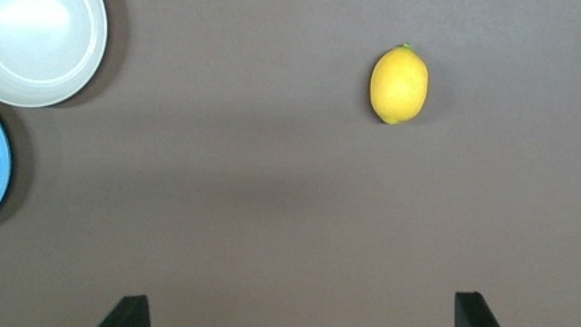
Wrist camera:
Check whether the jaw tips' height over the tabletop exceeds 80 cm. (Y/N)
N.
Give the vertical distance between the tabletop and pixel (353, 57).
Its height is 0.0 cm.
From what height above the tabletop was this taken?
It's 62.7 cm up.
